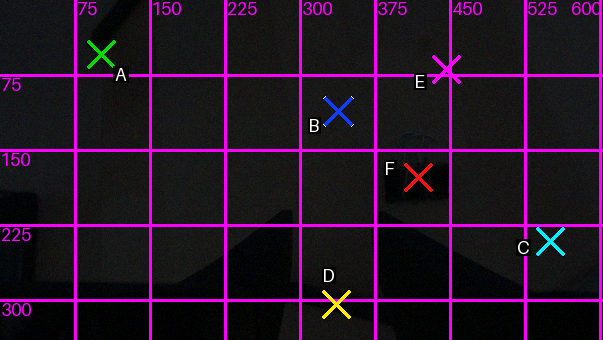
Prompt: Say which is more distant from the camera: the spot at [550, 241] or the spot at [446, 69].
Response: spot at [446, 69]

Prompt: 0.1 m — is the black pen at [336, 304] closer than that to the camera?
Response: No.

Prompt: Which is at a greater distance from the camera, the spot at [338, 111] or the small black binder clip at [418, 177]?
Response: spot at [338, 111]

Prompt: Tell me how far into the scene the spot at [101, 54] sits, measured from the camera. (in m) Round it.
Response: 0.24

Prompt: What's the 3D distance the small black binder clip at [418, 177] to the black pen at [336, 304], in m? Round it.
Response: 0.08

